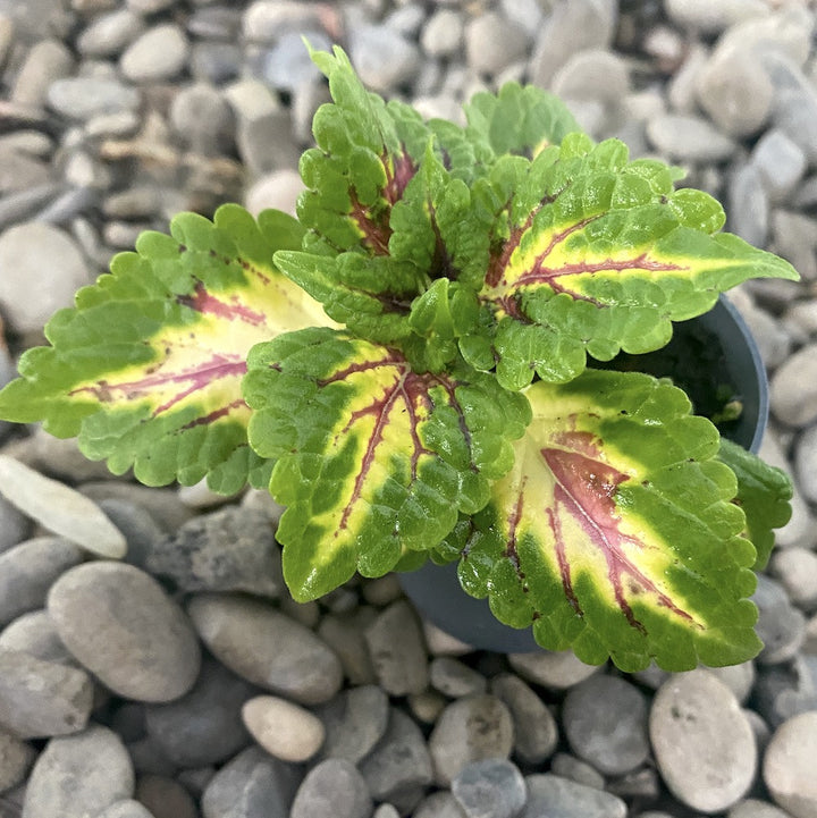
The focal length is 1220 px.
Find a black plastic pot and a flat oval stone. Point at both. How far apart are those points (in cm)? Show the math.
Black plastic pot: at (749, 429), depth ≈ 30.8 cm
Flat oval stone: at (125, 631), depth ≈ 32.9 cm
Offset in the image plane ≈ 17.1 cm
Depth offset = 32.9 − 30.8 = 2.1 cm
Straight-line distance = √(offset in the image plane² + depth offset²) = √(17.1² + 2.1²) = 17.2 cm
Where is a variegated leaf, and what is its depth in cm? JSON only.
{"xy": [603, 263], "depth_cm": 25.1}
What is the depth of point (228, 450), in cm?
29.0
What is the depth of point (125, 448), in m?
0.285
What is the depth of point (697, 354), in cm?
32.2
